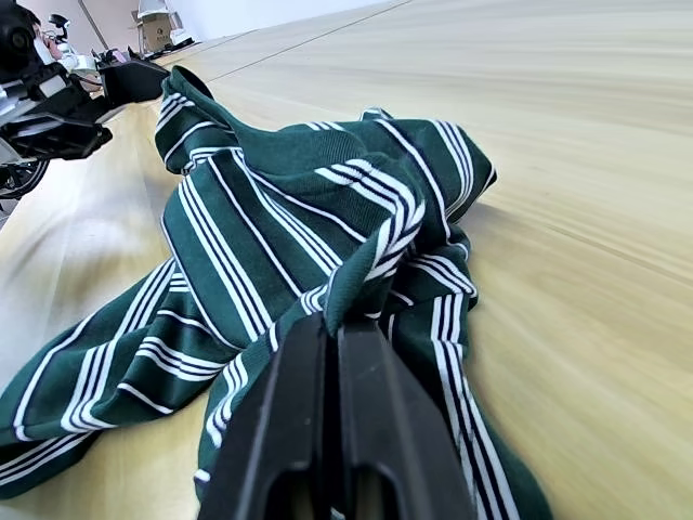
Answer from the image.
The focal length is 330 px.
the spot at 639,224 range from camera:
14.5 centimeters
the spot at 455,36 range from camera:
45.6 centimeters
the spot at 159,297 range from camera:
17.3 centimeters
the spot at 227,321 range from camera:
13.4 centimeters
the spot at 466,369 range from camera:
11.8 centimeters
